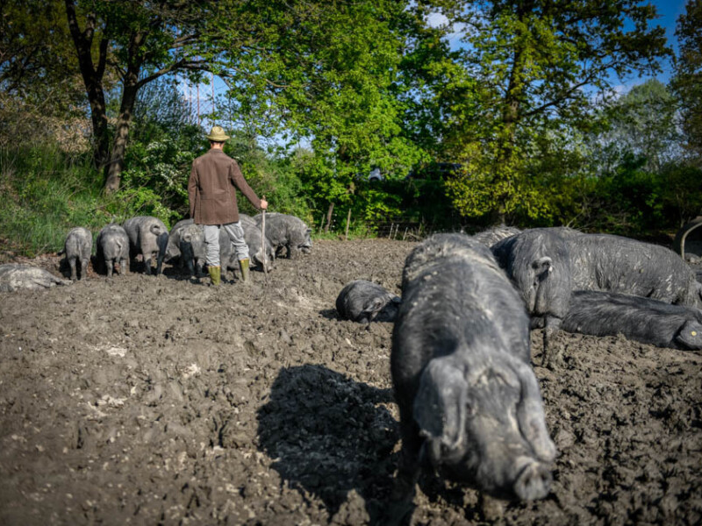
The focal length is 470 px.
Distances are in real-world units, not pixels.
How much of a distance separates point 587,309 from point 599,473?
382cm

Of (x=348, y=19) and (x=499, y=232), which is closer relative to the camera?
(x=499, y=232)

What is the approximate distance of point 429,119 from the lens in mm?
19404

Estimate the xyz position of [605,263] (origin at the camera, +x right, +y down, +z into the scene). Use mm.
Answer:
(3898, 6, 7185)

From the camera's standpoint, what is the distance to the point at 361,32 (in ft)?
50.5

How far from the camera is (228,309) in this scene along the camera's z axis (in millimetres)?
5913

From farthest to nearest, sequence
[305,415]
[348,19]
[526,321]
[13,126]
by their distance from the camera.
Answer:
[348,19] > [13,126] > [305,415] > [526,321]

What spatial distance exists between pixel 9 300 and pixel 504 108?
47.0ft

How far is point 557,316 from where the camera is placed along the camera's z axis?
4.93m

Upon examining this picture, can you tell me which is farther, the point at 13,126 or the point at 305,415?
the point at 13,126

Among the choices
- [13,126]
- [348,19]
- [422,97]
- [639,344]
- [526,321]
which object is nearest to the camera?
[526,321]

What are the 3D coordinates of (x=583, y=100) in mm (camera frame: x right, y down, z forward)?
(7317, -5115, 14747)

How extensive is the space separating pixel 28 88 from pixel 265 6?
6950 millimetres

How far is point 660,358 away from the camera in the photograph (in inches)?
215

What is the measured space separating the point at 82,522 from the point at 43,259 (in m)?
8.97

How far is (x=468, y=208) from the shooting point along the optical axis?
53.5ft

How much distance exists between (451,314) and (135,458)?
7.38ft

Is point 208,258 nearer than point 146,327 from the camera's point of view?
No

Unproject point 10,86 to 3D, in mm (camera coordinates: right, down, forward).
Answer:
(-9488, -4934, 12882)

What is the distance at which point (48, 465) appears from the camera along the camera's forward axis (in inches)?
108

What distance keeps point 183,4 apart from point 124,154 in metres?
4.37

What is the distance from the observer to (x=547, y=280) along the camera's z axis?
4840mm

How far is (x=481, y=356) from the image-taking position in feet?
6.78
